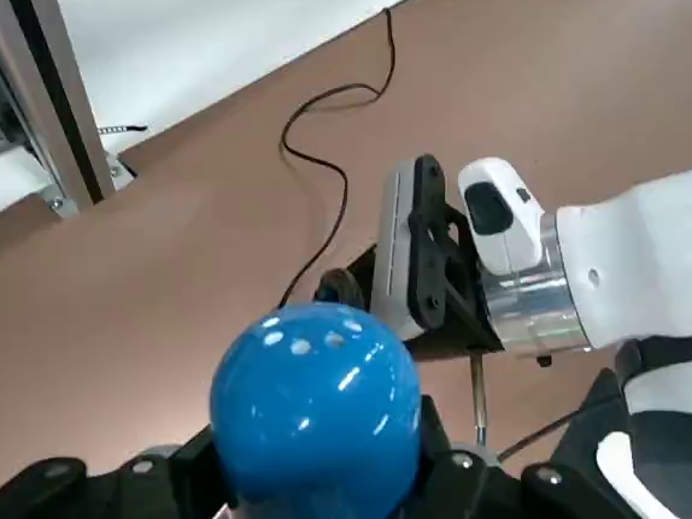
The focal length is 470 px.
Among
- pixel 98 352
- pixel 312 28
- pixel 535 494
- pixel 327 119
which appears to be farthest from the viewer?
pixel 312 28

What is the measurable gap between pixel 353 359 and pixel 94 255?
1.281 ft

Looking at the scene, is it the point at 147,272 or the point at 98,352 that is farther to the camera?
the point at 147,272

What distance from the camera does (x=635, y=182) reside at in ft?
2.174

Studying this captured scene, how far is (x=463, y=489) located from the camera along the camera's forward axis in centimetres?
9.3

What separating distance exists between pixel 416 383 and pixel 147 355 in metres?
0.343

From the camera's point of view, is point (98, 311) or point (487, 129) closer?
point (98, 311)

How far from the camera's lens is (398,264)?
25.0 centimetres

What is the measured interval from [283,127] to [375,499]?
48.5 centimetres

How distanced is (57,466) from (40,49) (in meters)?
0.275

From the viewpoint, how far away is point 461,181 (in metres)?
0.276

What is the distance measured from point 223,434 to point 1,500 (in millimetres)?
43

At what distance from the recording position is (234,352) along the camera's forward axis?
11.6cm

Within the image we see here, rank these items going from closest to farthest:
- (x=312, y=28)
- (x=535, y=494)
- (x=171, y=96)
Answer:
(x=535, y=494), (x=171, y=96), (x=312, y=28)

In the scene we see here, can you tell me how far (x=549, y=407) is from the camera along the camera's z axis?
484mm

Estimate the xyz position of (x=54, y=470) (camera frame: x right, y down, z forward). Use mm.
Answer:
(-63, 46, 102)

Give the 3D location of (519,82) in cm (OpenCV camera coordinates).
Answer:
(25.7, -26.3, 68.6)

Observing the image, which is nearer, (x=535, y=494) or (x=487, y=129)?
(x=535, y=494)

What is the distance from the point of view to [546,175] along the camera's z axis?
620 millimetres

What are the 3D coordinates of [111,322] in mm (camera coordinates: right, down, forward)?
(-202, 54, 406)

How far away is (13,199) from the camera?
0.431m

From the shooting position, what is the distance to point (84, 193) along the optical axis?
41.8 centimetres

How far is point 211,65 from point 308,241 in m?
0.250
